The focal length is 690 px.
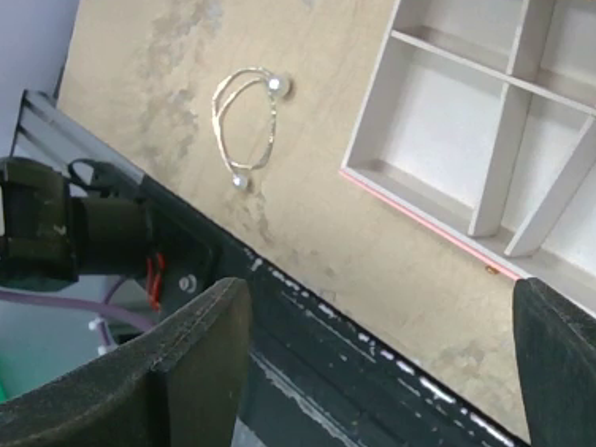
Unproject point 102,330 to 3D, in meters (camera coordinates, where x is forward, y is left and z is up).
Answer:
(0.634, 0.170, -0.094)

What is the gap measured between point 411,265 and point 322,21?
0.584 feet

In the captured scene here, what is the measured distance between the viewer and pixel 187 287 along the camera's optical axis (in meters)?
0.543

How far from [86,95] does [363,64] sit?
36.8 cm

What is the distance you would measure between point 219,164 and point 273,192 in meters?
0.068

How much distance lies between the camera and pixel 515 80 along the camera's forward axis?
0.315m

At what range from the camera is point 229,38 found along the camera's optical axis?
0.536 metres

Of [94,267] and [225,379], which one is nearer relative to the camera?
[225,379]

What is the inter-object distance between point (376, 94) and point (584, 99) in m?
0.119

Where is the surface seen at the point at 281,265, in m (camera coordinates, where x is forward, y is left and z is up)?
(0.481, 0.010, -0.029)

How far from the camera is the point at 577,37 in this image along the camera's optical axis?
313 mm

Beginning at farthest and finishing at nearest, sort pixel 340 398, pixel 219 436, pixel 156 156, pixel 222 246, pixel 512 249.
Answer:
pixel 156 156, pixel 222 246, pixel 340 398, pixel 512 249, pixel 219 436

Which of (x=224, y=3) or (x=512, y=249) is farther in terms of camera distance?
(x=224, y=3)

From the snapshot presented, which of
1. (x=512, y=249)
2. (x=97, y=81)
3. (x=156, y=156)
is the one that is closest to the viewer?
(x=512, y=249)

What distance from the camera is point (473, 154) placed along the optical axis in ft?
1.183

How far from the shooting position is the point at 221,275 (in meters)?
0.525

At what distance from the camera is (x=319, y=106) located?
459 millimetres

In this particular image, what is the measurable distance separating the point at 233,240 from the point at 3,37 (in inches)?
15.88

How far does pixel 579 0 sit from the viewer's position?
311 mm

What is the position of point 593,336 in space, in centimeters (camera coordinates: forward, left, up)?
(10.1, -4.6, -1.8)

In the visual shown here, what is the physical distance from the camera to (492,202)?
13.27 inches

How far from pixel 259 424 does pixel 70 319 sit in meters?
0.284

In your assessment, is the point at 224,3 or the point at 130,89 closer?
the point at 224,3
